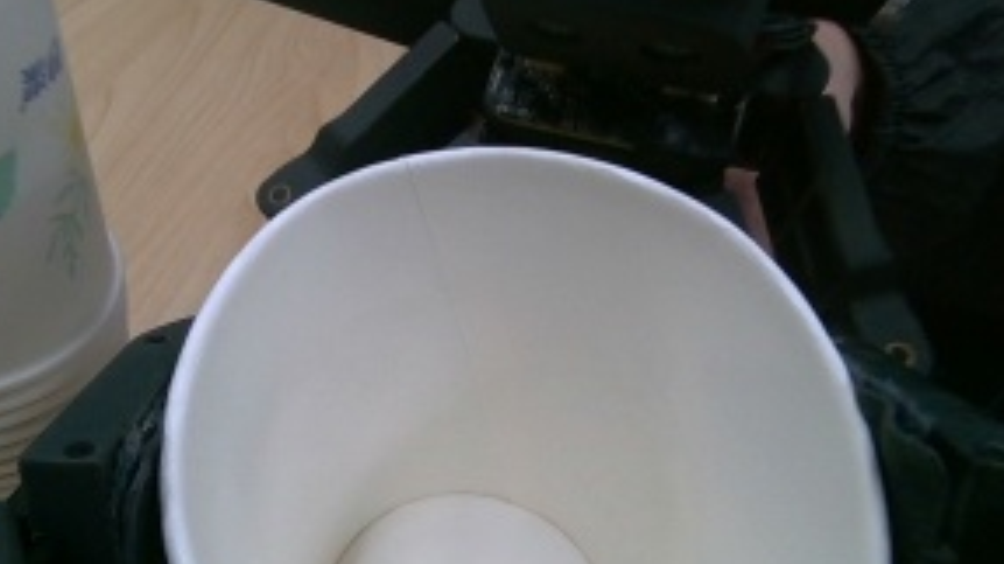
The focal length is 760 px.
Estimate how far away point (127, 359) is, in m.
0.09
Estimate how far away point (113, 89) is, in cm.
40.2
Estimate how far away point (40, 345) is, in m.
0.16
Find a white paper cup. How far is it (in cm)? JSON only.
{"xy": [522, 509], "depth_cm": 14.2}
